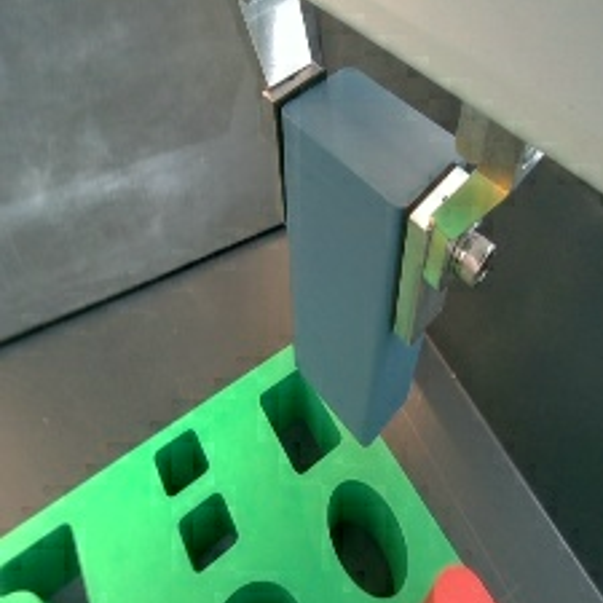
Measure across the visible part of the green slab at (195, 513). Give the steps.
Physical size ≈ 22.2 cm
Edge pixels: (41, 513), (427, 513)
Size in the image = 427 - 41 = 386 px
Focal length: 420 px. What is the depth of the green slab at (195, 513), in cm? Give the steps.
Distance = focal length · physical size / size in the image = 420 · 22.2 / 386 = 24.2 cm
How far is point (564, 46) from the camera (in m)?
0.064
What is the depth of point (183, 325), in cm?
37.0
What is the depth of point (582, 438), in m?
0.273
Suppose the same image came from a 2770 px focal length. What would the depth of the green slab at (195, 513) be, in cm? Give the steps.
Distance = focal length · physical size / size in the image = 2770 · 22.2 / 386 = 159.3 cm
